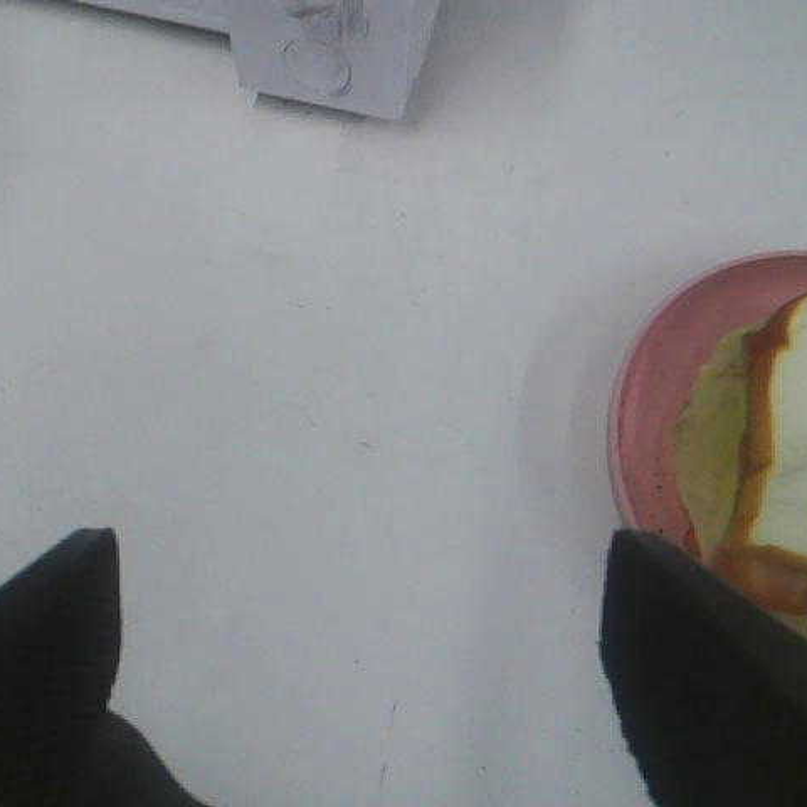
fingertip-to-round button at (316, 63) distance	36.5 cm
